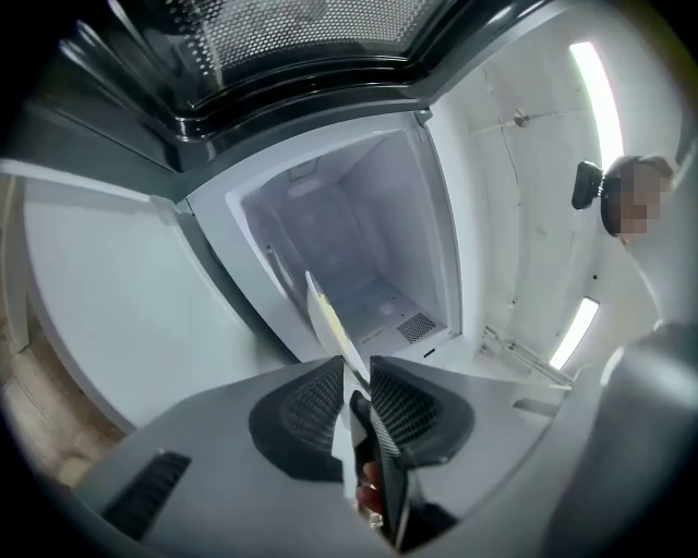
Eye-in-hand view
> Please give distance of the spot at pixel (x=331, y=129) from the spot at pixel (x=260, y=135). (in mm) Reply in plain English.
It's about 56 millimeters.
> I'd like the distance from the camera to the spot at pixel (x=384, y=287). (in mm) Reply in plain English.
402 millimeters from the camera.
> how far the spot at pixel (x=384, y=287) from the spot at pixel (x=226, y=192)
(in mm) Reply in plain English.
I'd say 361 millimeters.
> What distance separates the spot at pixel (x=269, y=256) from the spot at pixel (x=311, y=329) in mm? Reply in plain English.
Estimated: 87 millimeters.
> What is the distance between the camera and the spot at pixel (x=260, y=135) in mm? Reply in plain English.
The camera is 78 millimeters from the spot at pixel (x=260, y=135).
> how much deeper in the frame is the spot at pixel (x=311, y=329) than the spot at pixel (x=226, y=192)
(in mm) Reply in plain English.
by 66 millimeters
